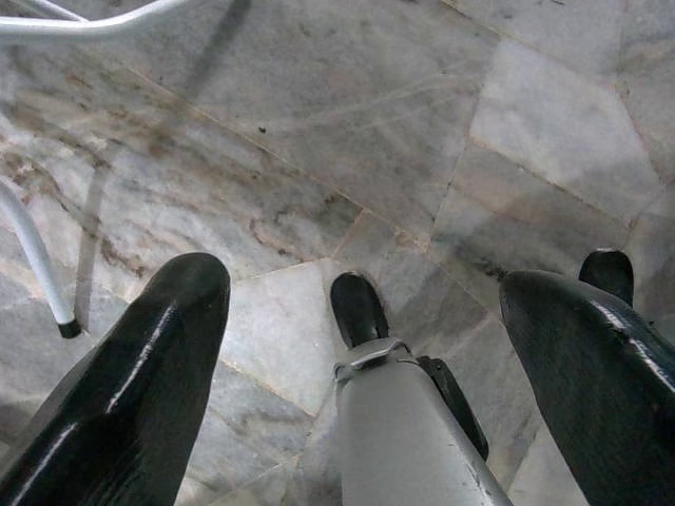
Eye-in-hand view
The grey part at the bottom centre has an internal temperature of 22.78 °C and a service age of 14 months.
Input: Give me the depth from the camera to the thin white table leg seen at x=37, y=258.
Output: It's 57.6 centimetres away.
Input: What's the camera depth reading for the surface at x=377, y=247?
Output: Close to 63.6 centimetres.
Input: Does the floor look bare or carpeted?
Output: Bare, with stone tiles
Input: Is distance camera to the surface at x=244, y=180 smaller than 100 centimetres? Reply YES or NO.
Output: YES
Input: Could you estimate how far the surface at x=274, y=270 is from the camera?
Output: Roughly 64.1 centimetres.
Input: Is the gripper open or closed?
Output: Open, nothing held
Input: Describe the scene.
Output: The view looks down at a floor of irregular grey and white stone tiles with brownish veins. Glossy black shapes reach in from the lower left and right, with a grey, black-tipped part between them. White tubes, probably from a piece of furniture, are visible at the left.
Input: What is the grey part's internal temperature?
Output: The grey part's internal temperature is 22.78 °C.
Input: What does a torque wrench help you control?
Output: It helps you control how tightly a bolt or nut is turned.
